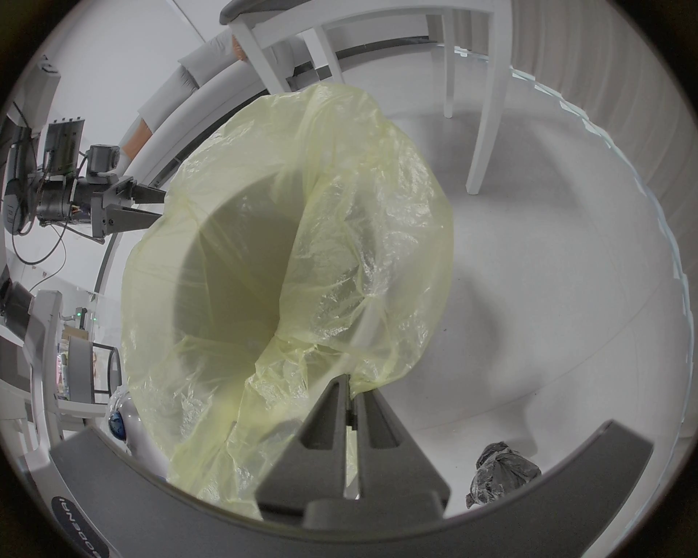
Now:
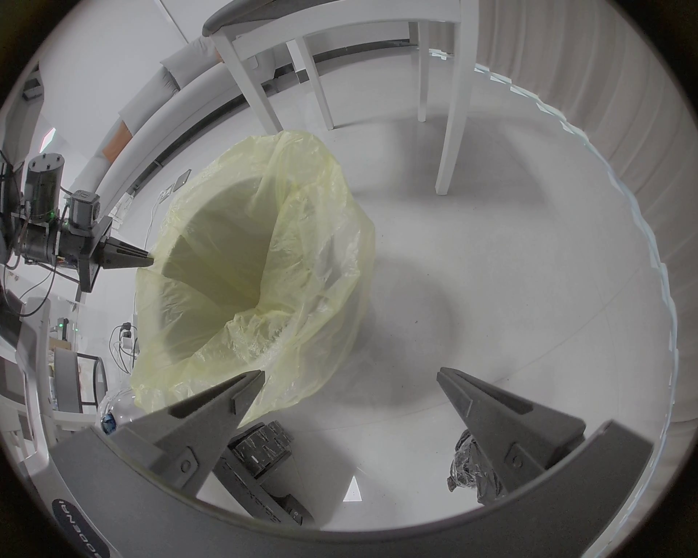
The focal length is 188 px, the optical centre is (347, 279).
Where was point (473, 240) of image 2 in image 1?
[506, 243]
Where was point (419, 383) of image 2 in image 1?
[445, 395]
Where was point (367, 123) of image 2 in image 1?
[391, 119]
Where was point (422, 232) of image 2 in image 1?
[453, 233]
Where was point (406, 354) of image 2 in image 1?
[433, 364]
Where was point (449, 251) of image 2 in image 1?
[481, 254]
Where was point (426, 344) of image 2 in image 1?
[454, 354]
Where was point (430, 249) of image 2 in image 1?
[461, 251]
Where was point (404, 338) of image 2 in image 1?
[431, 347]
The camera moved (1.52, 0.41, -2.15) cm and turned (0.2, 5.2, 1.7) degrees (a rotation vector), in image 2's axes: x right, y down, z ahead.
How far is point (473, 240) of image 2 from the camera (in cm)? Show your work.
Match in image 1: (506, 243)
Lens distortion: too large to triangulate
Depth by eye: about 34.7 cm
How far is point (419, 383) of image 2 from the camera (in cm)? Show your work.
Match in image 1: (445, 395)
Lens distortion: too large to triangulate
Depth by eye: about 28.8 cm
